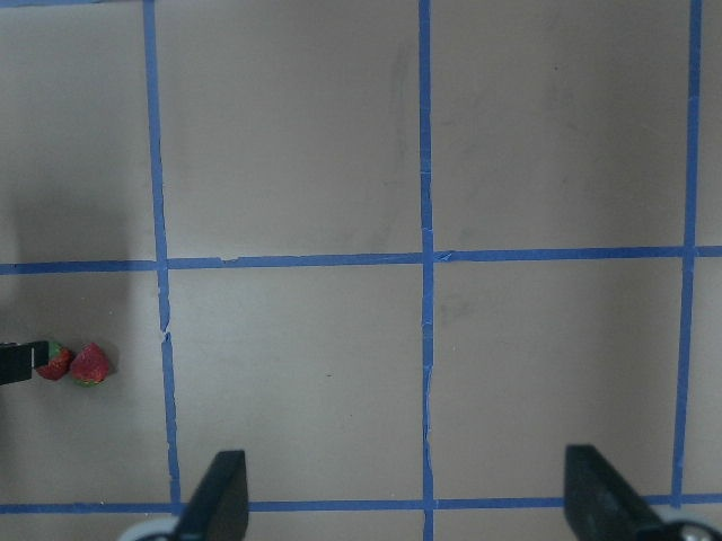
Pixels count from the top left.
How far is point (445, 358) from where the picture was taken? 0.486 m.
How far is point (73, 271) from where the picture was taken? 0.481 m.
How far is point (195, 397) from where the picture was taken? 0.492 m.
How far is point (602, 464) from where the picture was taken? 0.131 m.
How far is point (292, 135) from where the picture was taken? 0.467 m.
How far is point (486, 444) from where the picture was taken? 0.493 m.
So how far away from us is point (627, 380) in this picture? 0.486 m.
